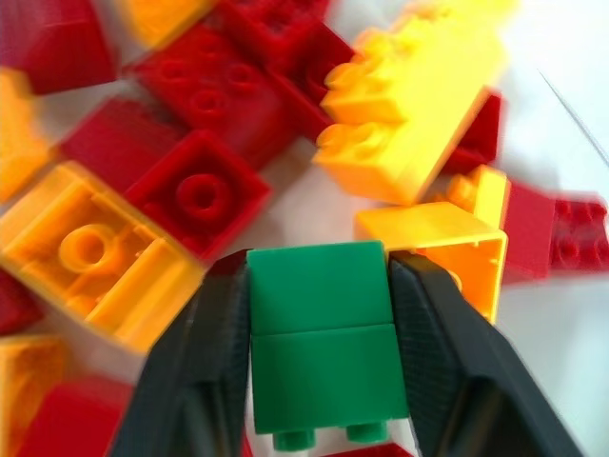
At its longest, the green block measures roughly 32 millimetres.
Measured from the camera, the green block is 81 millimetres away.
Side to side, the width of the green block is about 19 millimetres.
